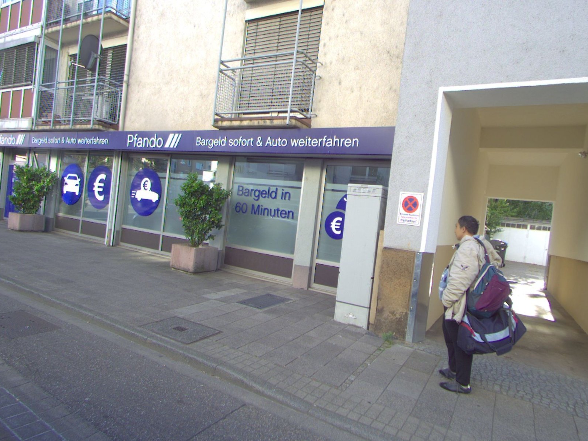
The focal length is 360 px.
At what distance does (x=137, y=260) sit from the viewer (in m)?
8.42

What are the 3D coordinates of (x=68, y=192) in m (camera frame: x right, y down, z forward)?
(-6.82, -0.81, 11.44)

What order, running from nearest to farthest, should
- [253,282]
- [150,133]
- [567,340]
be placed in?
[567,340] < [253,282] < [150,133]

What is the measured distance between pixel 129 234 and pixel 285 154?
212 inches

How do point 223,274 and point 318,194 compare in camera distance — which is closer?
point 318,194

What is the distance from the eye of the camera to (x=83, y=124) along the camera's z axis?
9943mm

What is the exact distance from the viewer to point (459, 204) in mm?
6657

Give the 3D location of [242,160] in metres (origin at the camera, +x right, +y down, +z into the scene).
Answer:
(-1.15, -1.30, 8.34)

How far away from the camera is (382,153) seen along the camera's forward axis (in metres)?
5.75

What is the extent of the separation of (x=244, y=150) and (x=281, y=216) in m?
1.43

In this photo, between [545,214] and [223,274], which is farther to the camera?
[545,214]

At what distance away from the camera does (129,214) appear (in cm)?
1000

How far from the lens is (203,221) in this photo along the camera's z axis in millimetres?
7657

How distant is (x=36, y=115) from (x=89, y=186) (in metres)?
2.71

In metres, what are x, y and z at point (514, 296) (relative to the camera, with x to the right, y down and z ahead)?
(1.86, 0.62, 2.95)

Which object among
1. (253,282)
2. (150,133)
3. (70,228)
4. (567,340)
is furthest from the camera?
(70,228)

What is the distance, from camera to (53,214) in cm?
1168

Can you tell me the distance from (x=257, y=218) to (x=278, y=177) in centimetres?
266

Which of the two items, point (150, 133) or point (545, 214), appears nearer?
point (150, 133)

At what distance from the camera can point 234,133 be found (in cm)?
735

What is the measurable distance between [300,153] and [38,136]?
9112 millimetres

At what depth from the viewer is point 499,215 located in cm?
2538

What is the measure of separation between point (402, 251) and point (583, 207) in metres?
5.55
